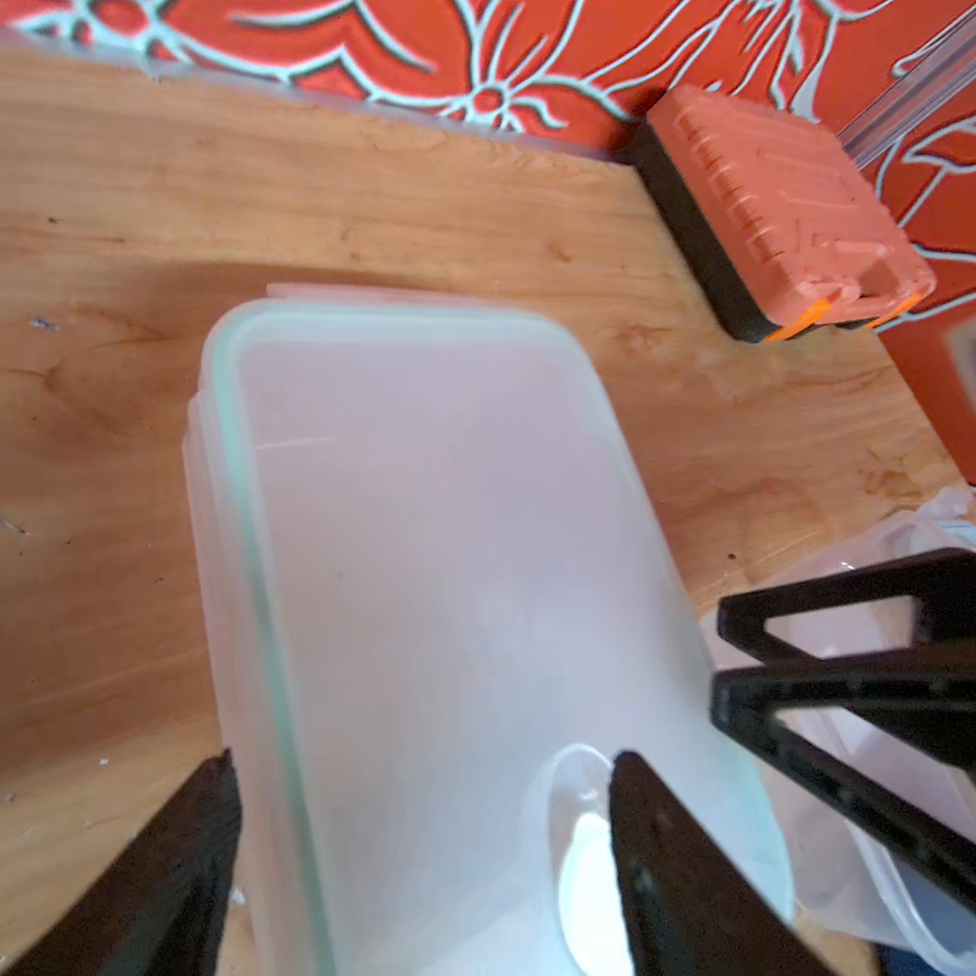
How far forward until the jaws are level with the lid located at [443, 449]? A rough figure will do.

I'd say 4 inches.

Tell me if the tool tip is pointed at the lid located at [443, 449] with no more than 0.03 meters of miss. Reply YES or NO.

YES

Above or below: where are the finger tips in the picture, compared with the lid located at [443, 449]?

In the picture, the finger tips are below the lid located at [443, 449].

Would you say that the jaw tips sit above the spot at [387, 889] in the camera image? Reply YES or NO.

YES.

